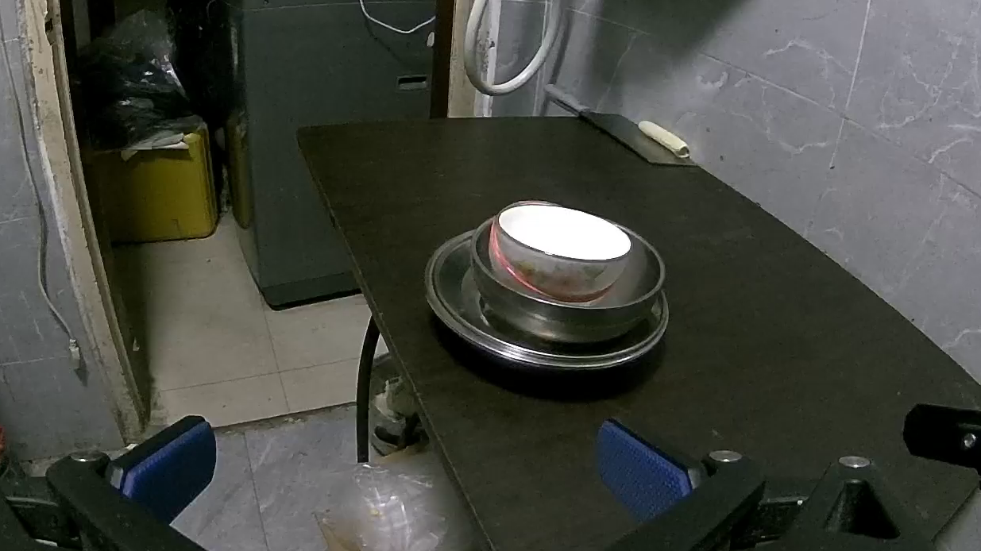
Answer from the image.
Q1. How wide does the white bowl at column 565, row 252 measure (m)?
A1. about 0.084 m

Q2. Which one is deeper in the image, the yellow box at column 159, row 192 or the white bowl at column 565, row 252?
A2. the yellow box

